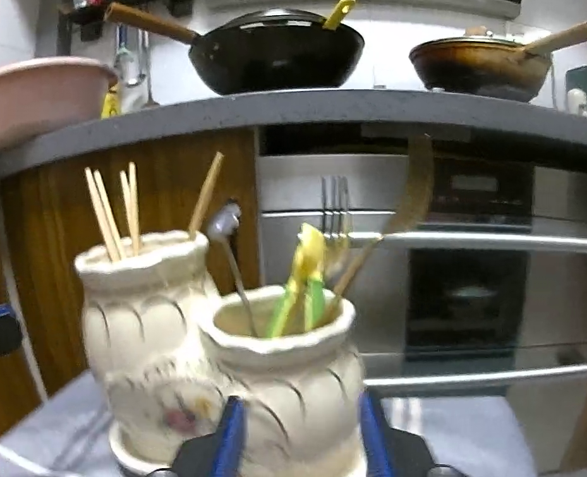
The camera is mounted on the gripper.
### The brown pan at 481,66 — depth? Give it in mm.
Its depth is about 649 mm.

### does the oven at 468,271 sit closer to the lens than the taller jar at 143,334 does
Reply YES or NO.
NO

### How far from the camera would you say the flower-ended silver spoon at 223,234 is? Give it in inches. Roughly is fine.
It's roughly 10 in from the lens.

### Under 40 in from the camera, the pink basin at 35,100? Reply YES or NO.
YES

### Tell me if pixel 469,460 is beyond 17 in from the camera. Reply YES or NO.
NO

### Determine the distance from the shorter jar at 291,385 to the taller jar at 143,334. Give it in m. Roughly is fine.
It's about 0.08 m.

